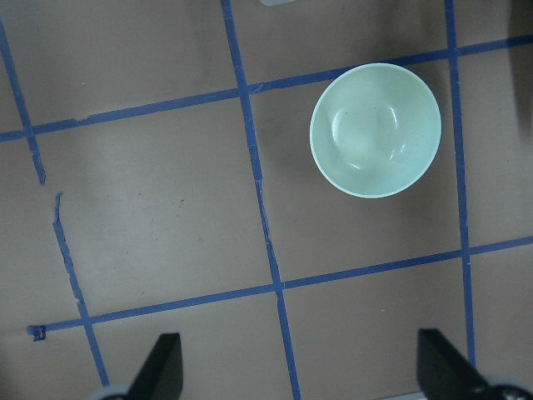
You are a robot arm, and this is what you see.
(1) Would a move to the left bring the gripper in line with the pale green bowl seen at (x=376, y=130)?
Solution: No
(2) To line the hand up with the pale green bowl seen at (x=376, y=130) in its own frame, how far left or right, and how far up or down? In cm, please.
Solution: Right 11.1cm, up 10.5cm
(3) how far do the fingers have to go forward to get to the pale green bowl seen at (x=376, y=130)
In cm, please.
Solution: 30.0cm
